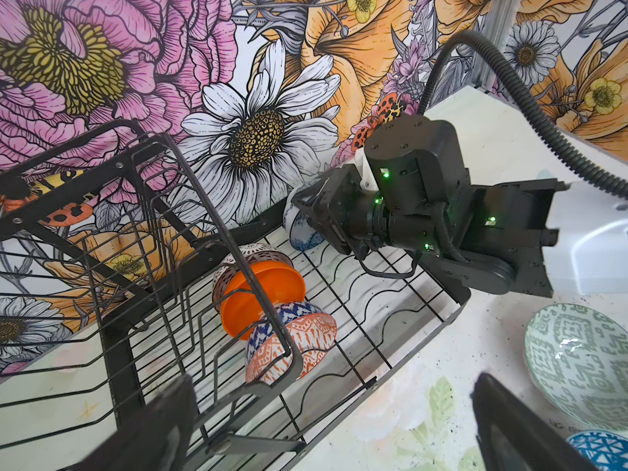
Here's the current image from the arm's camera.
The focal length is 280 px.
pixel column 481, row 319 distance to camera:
14.8 in.
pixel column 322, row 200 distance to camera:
12.1 in.
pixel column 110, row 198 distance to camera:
16.1 in.
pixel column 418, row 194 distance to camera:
8.6 in.
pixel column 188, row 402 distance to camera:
3.7 in.
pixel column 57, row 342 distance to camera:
20.1 in.
